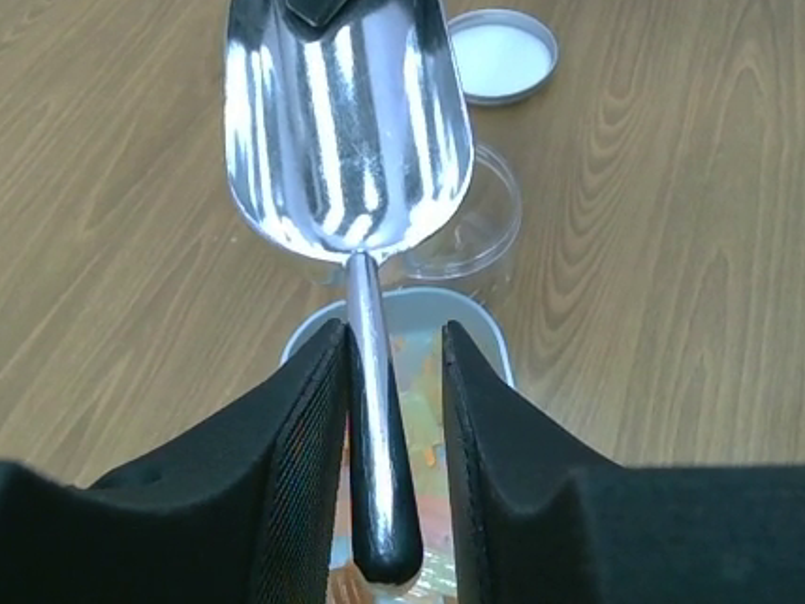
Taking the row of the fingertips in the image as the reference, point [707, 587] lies below it.
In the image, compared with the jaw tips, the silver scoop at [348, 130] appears higher.
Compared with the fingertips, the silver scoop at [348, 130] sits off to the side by 0.013 m left.
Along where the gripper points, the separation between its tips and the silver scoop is 0.067 m.
